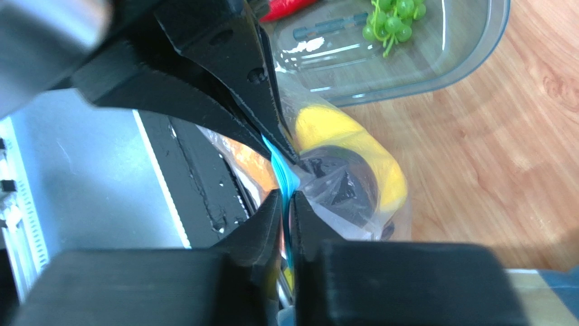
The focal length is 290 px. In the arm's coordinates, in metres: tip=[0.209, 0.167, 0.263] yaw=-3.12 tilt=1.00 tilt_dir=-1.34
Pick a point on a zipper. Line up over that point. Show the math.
Zipper: pixel (280, 166)
Spot straight below the gripper: (347, 190)
Gap right in the image: about -0.003 m
Gap up in the image: about 0.015 m
Image right, in the arm's axes = (cos(yaw), sin(yaw)) = (cos(-3.12), sin(-3.12)) = (-1.000, -0.022)
Image up, in the arm's axes = (-sin(yaw), cos(yaw)) = (0.022, -1.000)
Move = gap right * image right + gap up * image up = -0.003 * (-1.000, -0.022) + 0.015 * (0.022, -1.000) = (0.003, -0.015) m
Target = tip + move = (0.209, 0.167) + (0.003, -0.015) = (0.212, 0.152) m
Distance to move = sqrt(0.003^2 + (-0.015)^2) = 0.015 m
Lined up to begin with (within 0.02 m)? 0.015 < 0.02, so yes
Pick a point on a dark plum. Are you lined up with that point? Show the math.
Dark plum: pixel (343, 193)
Spot straight below the gripper: (347, 190)
Gap right in the image: about 0.023 m
Gap up in the image: about 0.000 m
Image right, in the arm's axes = (cos(yaw), sin(yaw)) = (cos(-3.12), sin(-3.12)) = (-1.000, -0.022)
Image up, in the arm's axes = (-sin(yaw), cos(yaw)) = (0.022, -1.000)
Move = gap right * image right + gap up * image up = 0.023 * (-1.000, -0.022) + 0.000 * (0.022, -1.000) = (-0.023, -0.001) m
Target = tip + move = (0.209, 0.167) + (-0.023, -0.001) = (0.186, 0.166) m
Distance to move = sqrt((-0.023)^2 + (-0.001)^2) = 0.023 m
Lined up (within 0.02 m)? 0.023 >= 0.02, so no
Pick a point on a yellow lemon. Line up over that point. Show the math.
Yellow lemon: pixel (340, 129)
Spot straight below the gripper: (347, 190)
Gap right in the image: about 0.019 m, ignoring height (the point only appears left of the landing spot because of the viewpoint)
Gap up in the image: about 0.046 m
Image right, in the arm's axes = (cos(yaw), sin(yaw)) = (cos(-3.12), sin(-3.12)) = (-1.000, -0.022)
Image up, in the arm's axes = (-sin(yaw), cos(yaw)) = (0.022, -1.000)
Move = gap right * image right + gap up * image up = 0.019 * (-1.000, -0.022) + 0.046 * (0.022, -1.000) = (-0.018, -0.046) m
Target = tip + move = (0.209, 0.167) + (-0.018, -0.046) = (0.191, 0.121) m
Distance to move = sqrt((-0.018)^2 + (-0.046)^2) = 0.049 m
Lined up to begin with (within 0.02 m)? 0.049 >= 0.02, so no
